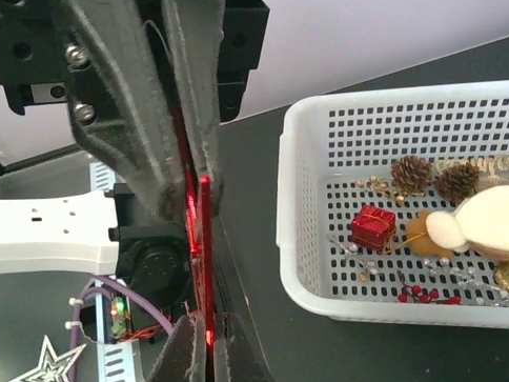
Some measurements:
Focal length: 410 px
The real width of the red gift box is roughly 4.4 cm.
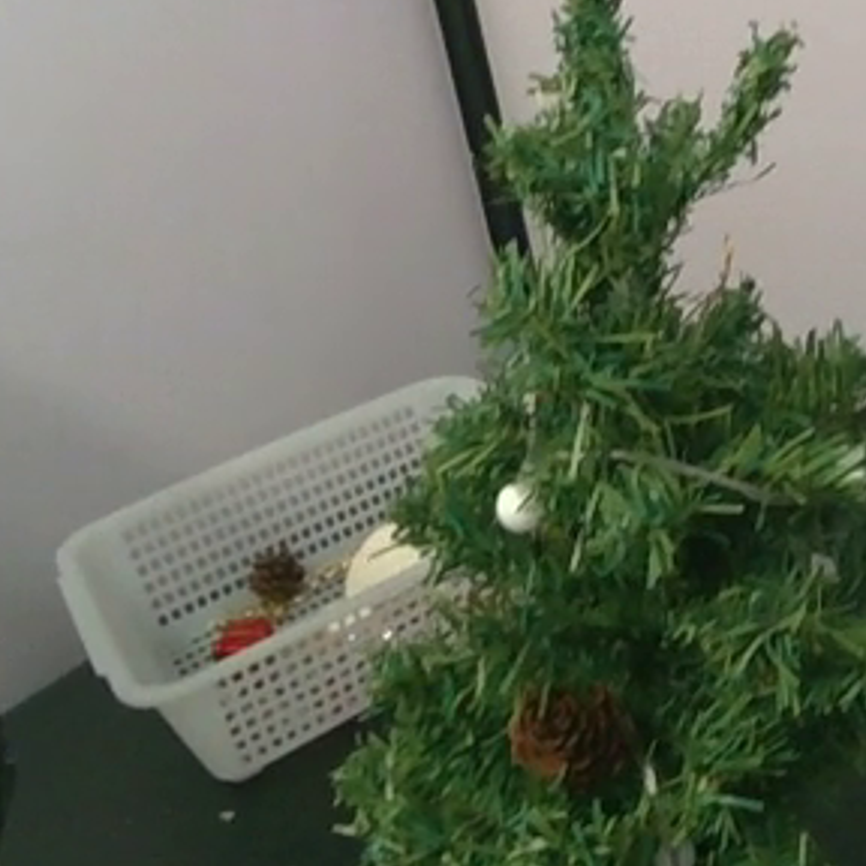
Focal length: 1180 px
The real width of the brown pine cone at pixel (572, 735) is roughly 3.8 cm.
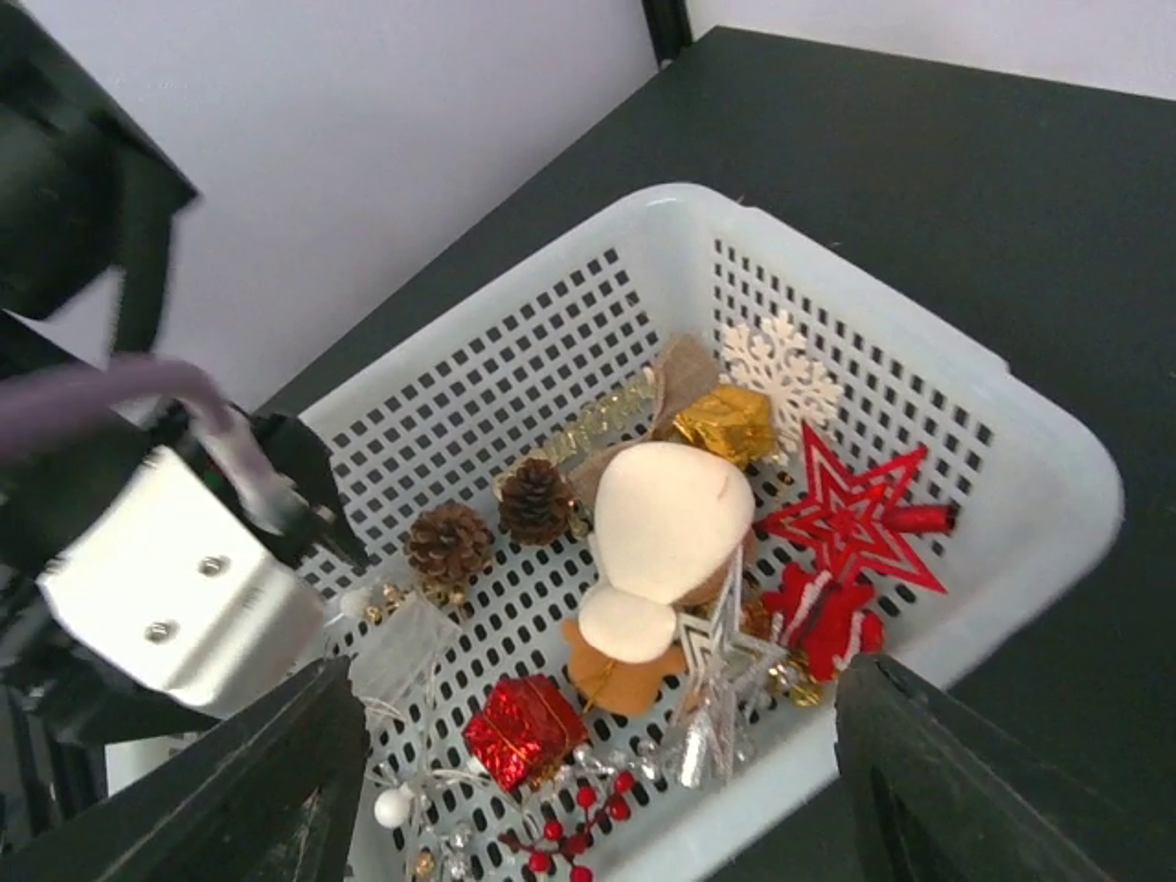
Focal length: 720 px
The real width of the red gift at pixel (528, 726) is roughly 4.3 cm.
